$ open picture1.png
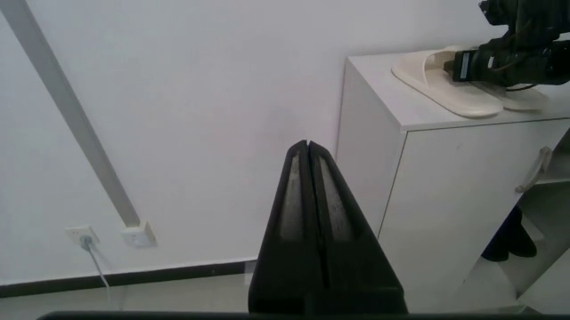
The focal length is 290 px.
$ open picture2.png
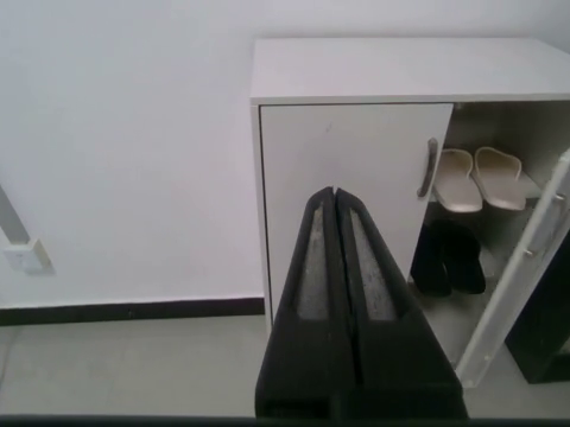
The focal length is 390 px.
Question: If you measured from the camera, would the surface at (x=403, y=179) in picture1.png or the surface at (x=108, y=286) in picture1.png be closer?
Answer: surface at (x=403, y=179) in picture1.png

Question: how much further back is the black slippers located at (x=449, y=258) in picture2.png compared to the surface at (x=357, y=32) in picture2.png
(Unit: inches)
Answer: 4.5

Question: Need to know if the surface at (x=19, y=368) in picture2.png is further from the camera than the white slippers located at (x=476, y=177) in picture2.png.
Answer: yes

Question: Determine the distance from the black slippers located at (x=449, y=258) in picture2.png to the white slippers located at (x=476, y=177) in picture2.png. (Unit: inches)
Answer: 7.3

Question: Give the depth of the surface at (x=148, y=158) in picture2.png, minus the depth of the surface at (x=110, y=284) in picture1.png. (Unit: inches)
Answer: -6.1

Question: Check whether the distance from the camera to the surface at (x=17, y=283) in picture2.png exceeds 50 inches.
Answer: no

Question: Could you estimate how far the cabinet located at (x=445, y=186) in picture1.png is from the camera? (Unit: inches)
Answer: 15.2

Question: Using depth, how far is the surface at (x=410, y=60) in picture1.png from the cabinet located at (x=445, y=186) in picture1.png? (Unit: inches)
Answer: 7.8

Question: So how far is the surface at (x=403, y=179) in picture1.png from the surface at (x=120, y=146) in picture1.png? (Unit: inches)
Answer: 20.8

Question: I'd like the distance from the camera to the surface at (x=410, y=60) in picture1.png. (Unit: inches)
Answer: 17.5

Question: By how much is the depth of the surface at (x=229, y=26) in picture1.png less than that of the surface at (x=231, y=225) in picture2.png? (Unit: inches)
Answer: 13.9

